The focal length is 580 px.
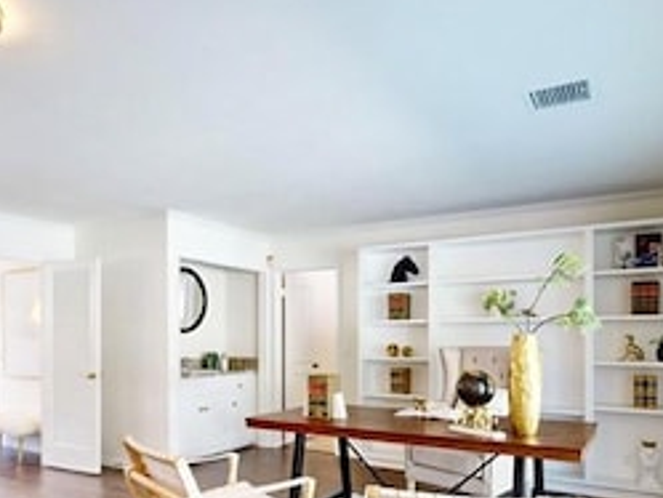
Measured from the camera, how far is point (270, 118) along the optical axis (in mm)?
2952

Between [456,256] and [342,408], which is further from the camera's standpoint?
[456,256]

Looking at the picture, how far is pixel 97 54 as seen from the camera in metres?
2.25

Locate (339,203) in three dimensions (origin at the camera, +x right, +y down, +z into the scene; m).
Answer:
(0.02, -0.31, 4.81)

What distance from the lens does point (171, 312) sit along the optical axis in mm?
4885

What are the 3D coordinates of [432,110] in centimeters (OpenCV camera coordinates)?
(45, -62, 293)

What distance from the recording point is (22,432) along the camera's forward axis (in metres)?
5.05

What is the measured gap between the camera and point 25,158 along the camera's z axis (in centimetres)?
342

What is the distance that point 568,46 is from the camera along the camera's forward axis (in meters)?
2.35

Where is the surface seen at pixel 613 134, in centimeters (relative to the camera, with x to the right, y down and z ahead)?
(147, -56, 338)

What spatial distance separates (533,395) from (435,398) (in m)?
2.03

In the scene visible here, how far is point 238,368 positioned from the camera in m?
6.08

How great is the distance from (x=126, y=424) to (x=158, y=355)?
2.50ft

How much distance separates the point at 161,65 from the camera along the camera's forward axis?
235 centimetres

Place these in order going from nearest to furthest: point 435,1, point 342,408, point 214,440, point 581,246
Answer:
point 435,1 < point 342,408 < point 581,246 < point 214,440

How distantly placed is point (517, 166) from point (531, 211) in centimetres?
127

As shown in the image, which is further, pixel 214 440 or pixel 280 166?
pixel 214 440

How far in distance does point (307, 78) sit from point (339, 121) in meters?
0.53

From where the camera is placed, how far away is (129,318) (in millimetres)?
5112

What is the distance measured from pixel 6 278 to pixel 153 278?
228 centimetres

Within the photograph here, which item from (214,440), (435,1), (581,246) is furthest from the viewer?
(214,440)

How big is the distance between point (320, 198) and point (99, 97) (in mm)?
2211
